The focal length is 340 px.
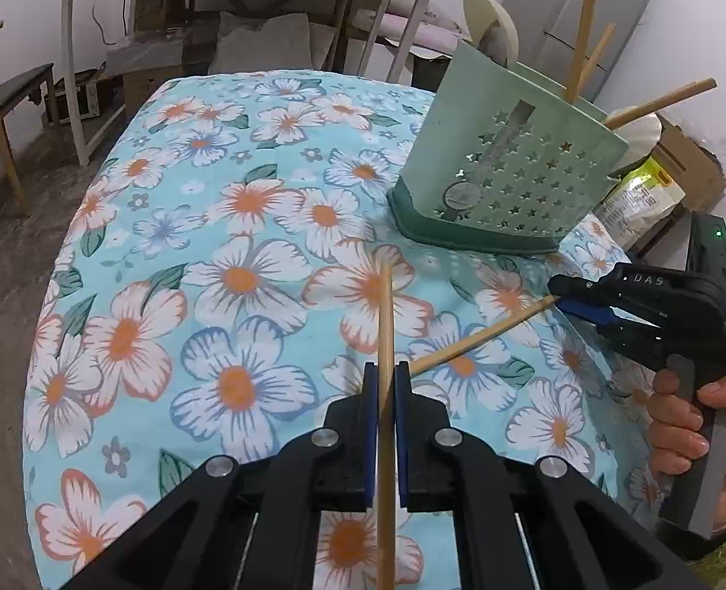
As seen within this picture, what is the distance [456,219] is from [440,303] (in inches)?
2.76

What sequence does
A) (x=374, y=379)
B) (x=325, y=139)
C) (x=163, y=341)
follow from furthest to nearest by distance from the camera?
1. (x=325, y=139)
2. (x=163, y=341)
3. (x=374, y=379)

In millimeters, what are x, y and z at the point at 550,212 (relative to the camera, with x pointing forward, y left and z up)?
(240, -152, 67)

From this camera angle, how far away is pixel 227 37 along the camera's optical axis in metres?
0.908

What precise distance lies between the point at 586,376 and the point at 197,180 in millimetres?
325

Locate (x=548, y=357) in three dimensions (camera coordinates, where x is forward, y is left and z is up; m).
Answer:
(0.206, -0.127, -0.044)

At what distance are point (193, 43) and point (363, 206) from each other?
1320mm

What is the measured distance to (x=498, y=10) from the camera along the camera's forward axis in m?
0.116

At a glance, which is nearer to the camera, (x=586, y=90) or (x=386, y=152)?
(x=386, y=152)

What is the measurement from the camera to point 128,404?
123mm

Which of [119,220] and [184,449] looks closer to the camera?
[184,449]

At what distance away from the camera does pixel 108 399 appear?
0.122m

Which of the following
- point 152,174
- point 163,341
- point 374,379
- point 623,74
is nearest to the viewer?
point 374,379

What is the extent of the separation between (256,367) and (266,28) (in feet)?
4.740

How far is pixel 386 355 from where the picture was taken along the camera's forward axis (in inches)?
4.87

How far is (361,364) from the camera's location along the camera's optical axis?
0.557ft

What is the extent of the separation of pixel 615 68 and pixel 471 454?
260.5 cm

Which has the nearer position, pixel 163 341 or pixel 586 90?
pixel 163 341

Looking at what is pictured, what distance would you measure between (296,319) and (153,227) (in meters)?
0.120

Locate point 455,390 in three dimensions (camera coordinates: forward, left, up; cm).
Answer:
(17.4, -5.0, -5.2)

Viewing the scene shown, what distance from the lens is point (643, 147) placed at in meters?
0.179

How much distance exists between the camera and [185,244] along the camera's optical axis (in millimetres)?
184

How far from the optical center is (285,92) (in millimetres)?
318
